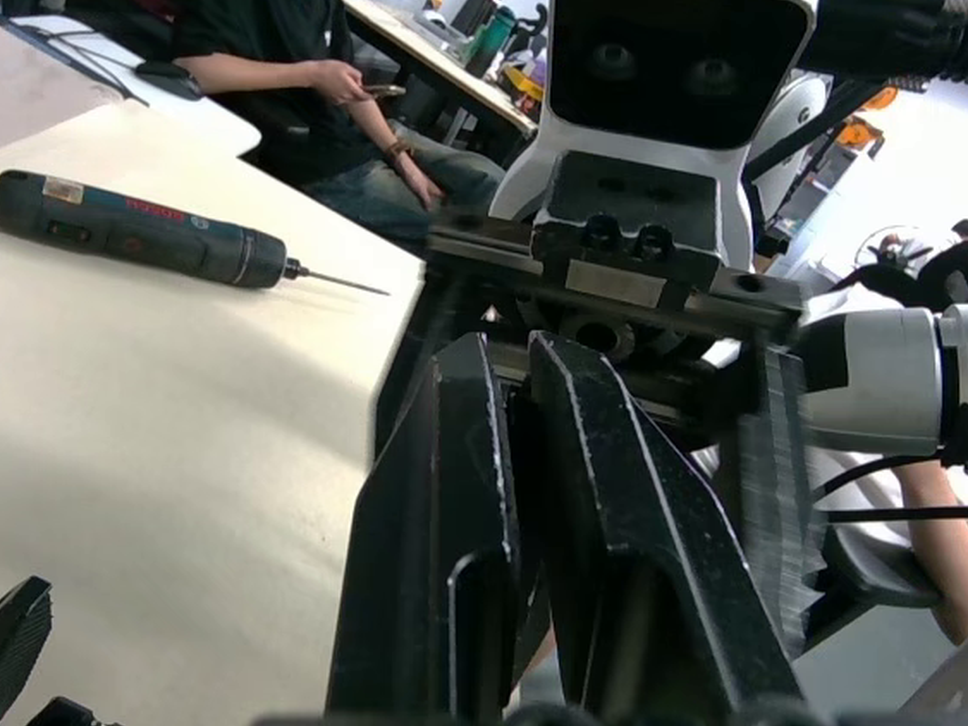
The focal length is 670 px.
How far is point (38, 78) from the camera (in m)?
0.548
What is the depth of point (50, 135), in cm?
49.0
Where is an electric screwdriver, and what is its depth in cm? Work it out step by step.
Pixel: (131, 231)
Edges: (182, 271), (196, 215)
Size in the image = sqrt((196 - 182)**2 + (271 - 215)**2) = 58 px
Physical size ~ 3.6 cm
Distance from the camera = focal length * physical size / size in the image = 670 * 3.6 / 58 = 41.6 cm
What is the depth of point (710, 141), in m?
0.132
